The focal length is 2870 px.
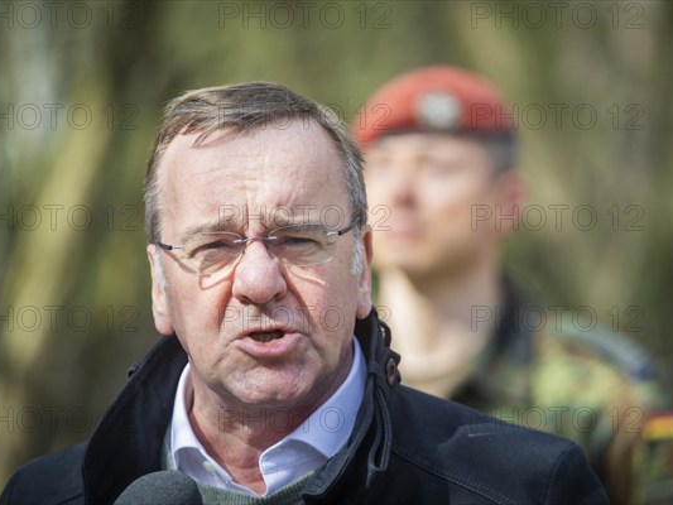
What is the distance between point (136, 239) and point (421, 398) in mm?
12659

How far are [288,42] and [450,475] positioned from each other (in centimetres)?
1597

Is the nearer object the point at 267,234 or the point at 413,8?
the point at 267,234

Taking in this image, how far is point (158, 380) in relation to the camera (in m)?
7.00

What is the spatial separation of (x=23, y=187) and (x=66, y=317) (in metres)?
1.61

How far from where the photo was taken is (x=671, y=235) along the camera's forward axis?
21105 mm

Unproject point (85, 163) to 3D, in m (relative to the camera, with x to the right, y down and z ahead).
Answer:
(-1.36, -0.48, 15.47)

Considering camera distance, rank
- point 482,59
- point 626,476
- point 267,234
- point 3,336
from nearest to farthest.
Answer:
point 267,234, point 626,476, point 3,336, point 482,59

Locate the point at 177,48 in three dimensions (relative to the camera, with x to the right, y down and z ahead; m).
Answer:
(-1.01, -1.30, 18.25)

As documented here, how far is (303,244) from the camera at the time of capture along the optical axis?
20.9 ft

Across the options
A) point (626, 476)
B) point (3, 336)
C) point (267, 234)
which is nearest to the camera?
point (267, 234)

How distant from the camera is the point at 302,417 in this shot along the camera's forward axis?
6.49m

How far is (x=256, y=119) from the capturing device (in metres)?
6.46

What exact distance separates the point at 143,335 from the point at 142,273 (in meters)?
2.53

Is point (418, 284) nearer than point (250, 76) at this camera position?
Yes

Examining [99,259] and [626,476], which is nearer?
[626,476]

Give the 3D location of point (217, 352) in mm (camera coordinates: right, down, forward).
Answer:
(-262, 222, 6336)

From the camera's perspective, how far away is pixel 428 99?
11898mm

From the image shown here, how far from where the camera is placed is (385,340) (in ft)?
22.3

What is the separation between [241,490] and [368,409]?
422mm

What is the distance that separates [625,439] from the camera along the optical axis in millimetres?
10201

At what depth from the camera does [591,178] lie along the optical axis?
2129 cm

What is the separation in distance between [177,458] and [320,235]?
69 centimetres
